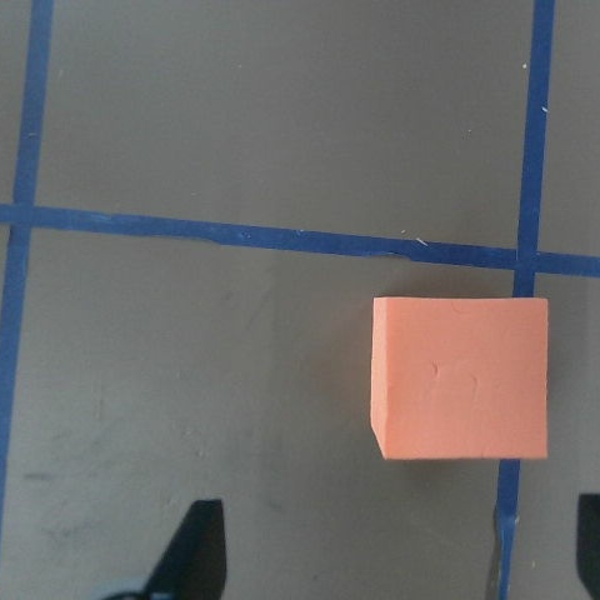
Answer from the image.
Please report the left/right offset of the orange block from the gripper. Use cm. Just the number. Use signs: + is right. 2.5
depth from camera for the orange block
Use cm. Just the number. 21.0
